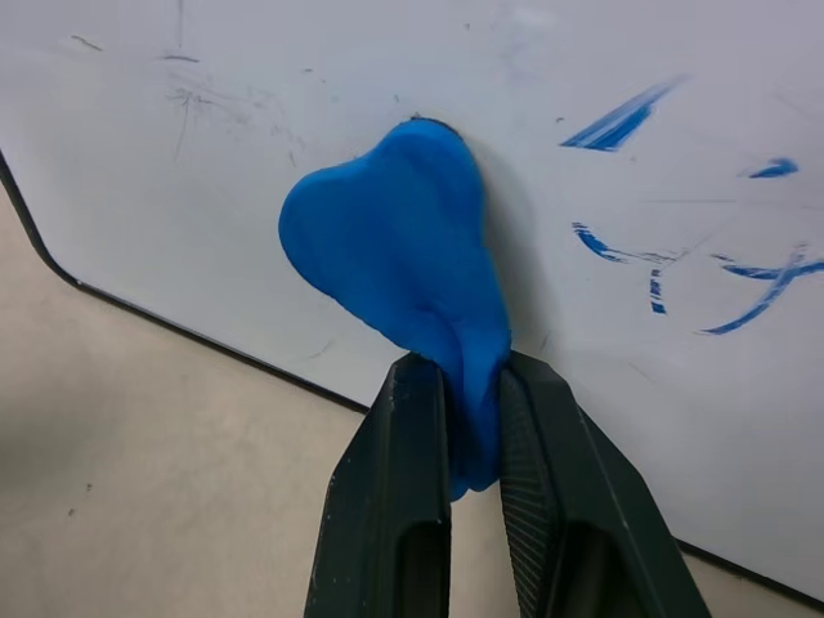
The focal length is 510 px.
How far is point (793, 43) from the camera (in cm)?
6.1
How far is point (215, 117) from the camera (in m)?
0.100
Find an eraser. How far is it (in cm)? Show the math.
Position in the image: (398, 277)
Edge pixels: (353, 159), (497, 418)
Apparent size = √((497 - 353)² + (418 - 159)²) = 296 px
Actual size ≈ 5.0 cm
Distance = focal length · actual size / apparent size = 510 · 5.0 / 296 = 8.6 cm
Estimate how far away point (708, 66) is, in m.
0.066
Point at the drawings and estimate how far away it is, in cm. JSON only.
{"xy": [670, 259], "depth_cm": 8.5}
